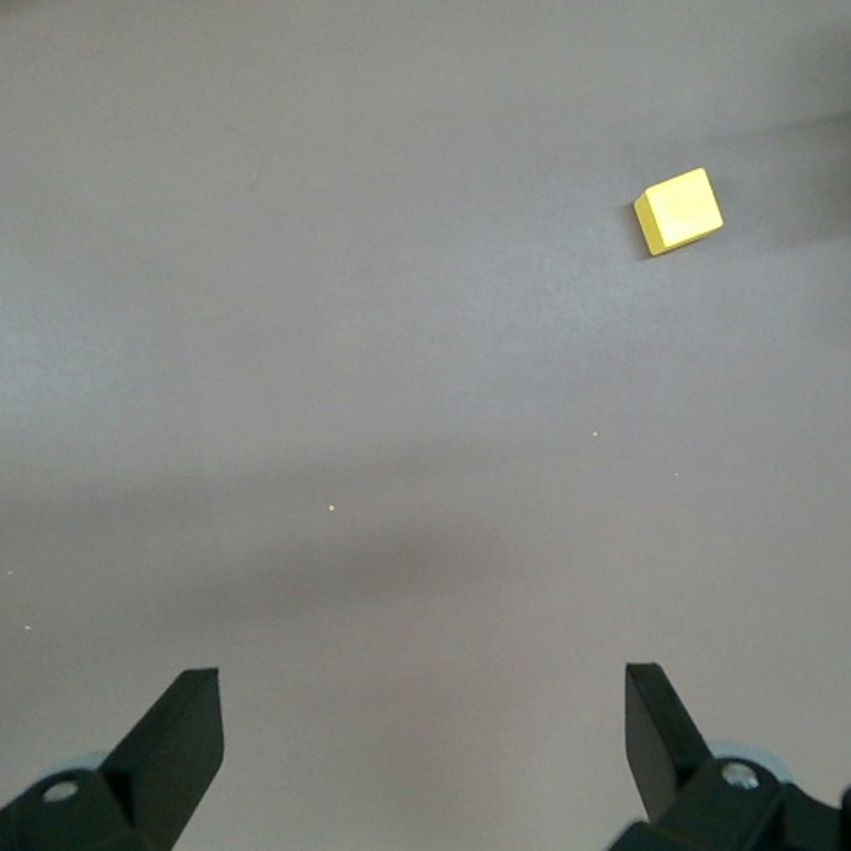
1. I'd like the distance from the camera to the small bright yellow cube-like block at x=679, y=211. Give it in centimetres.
about 54.5 cm
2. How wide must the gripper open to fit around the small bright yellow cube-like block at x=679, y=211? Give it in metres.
about 0.060 m
